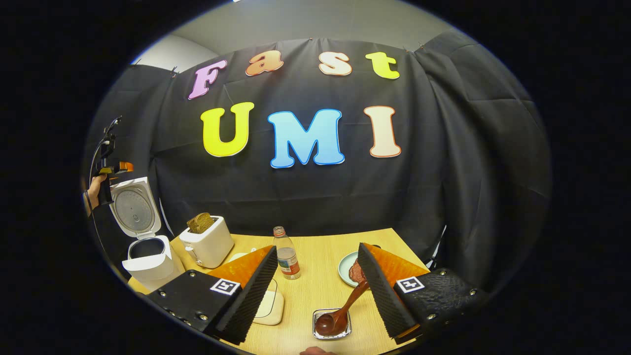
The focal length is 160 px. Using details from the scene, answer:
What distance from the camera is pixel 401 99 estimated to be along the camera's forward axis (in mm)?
686

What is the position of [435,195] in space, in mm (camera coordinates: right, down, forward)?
(639, 95, 670)

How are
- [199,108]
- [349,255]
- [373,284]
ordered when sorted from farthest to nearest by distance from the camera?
1. [199,108]
2. [349,255]
3. [373,284]

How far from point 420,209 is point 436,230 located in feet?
0.68

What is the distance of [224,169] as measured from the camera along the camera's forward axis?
0.69 meters

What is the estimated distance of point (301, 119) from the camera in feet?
2.24

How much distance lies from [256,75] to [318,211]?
901 millimetres

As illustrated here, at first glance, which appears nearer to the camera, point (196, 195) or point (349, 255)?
point (349, 255)

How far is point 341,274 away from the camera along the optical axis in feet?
1.33

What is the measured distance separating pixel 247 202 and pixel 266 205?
3.92 inches

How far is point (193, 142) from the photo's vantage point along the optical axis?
0.65 m

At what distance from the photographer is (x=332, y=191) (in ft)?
2.40

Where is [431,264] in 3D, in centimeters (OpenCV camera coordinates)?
(73.9, 61.0, 66.4)

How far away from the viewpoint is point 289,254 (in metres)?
0.39

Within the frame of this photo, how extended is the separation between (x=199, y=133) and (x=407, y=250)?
117.3cm

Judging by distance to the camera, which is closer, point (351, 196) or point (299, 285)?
point (299, 285)

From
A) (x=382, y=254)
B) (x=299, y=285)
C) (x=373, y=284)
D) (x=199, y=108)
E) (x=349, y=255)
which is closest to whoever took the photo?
(x=373, y=284)

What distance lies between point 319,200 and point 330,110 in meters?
0.49

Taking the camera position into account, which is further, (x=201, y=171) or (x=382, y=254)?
(x=201, y=171)

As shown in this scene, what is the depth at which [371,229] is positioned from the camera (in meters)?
0.76

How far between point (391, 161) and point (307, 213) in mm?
507

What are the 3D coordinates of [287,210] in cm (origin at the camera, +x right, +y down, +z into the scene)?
(-14.1, 16.5, 73.4)

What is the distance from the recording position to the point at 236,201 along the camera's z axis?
719 millimetres
